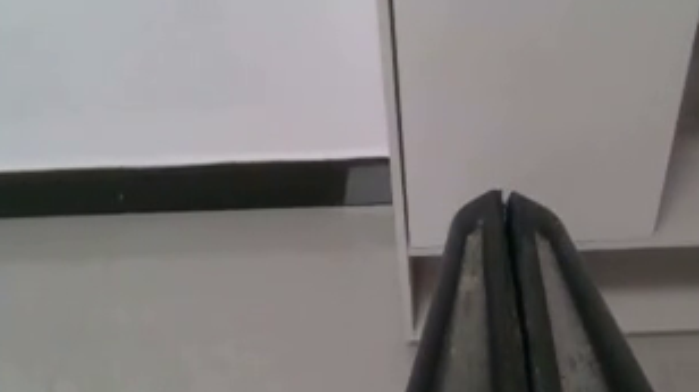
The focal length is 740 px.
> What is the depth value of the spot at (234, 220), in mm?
1032 mm
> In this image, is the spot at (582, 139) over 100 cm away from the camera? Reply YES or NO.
NO
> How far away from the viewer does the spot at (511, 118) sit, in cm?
65.7 cm
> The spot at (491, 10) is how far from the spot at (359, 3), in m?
0.321 m
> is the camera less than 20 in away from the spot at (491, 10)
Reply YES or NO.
NO
